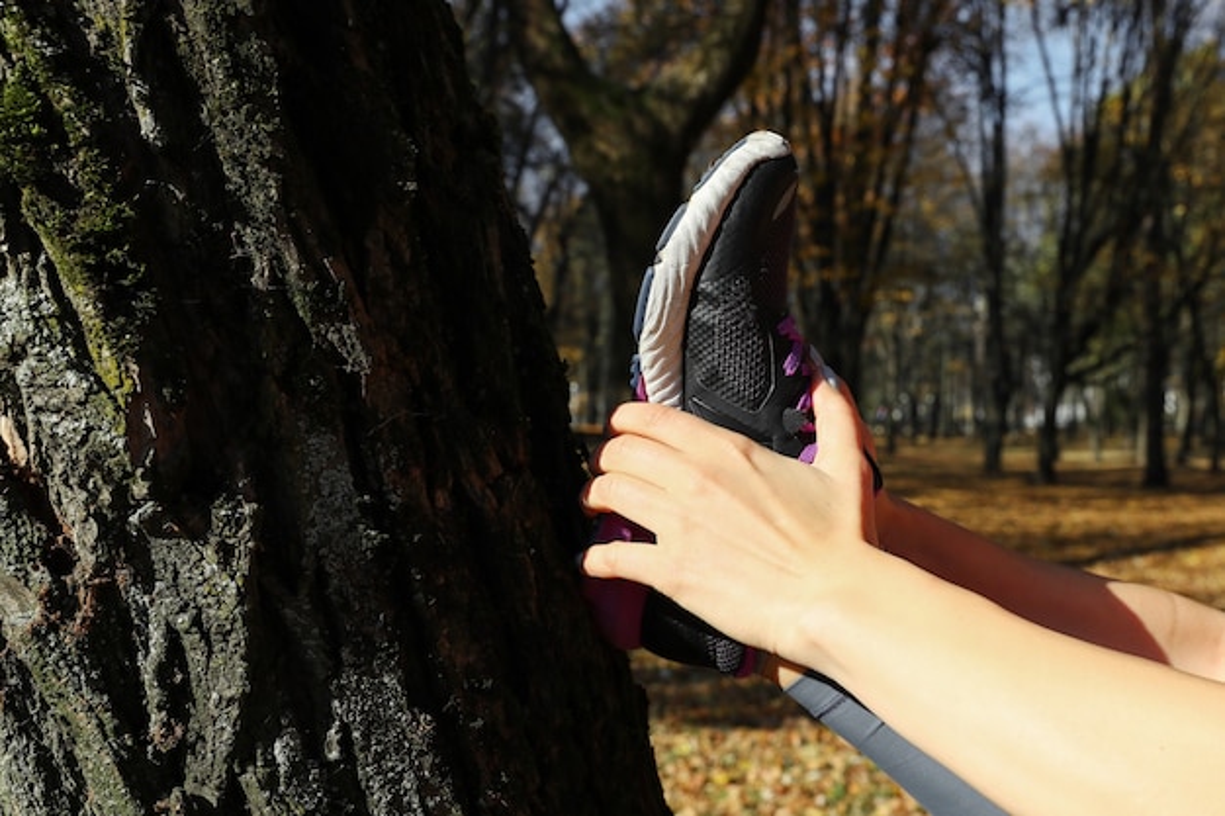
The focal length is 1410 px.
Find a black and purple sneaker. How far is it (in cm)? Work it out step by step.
Pixel: (715, 362)
Edge pixels: (664, 656), (758, 132)
Size in pixels = √((758 − 664)² + (656 − 132)²) = 532 px
Physical size ≈ 25.5 cm
Depth = focal length × physical size / size in pixels = 1410 × 25.5 / 532 = 67.6 cm
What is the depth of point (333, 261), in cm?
56.6
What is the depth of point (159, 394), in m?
0.539
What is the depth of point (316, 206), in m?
0.568
